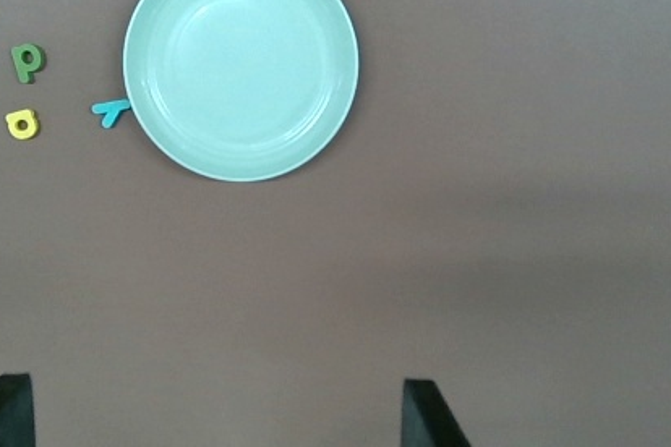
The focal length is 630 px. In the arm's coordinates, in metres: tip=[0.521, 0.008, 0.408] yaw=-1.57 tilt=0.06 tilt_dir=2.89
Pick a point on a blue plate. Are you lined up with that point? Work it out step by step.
Blue plate: pixel (240, 47)
Where the gripper would land: (254, 152)
Error right in the picture ≈ -0.012 m
Error up in the picture ≈ 0.092 m
Picture right, in the arm's axes = (cos(yaw), sin(yaw)) = (cos(-1.57), sin(-1.57)) = (0.001, -1.000)
Picture up, in the arm's axes = (-sin(yaw), cos(yaw)) = (1.000, 0.001)
Move = error right × picture right + error up × picture up = -0.012 × (0.001, -1.000) + 0.092 × (1.000, 0.001) = (0.092, 0.012) m
Target = tip + move = (0.521, 0.008) + (0.092, 0.012) = (0.613, 0.020) m
Length of the move = √(0.092² + 0.012²) = 0.093 m
Lined up (within 0.02 m)? 0.093 ≥ 0.02, so no
